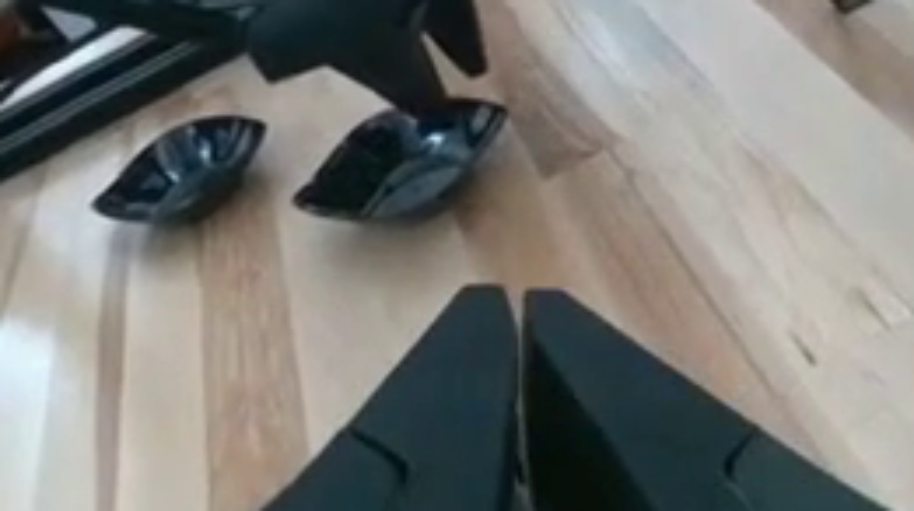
Operator: Is the 20 cm opening of the gripper wide enough for the glossy black plate at [183, 169]? (Y/N)
Robot: Y
Operator: Which horizontal direction must the glossy black plate at [183, 169] itself travel to be centred in the picture?
Robot: right
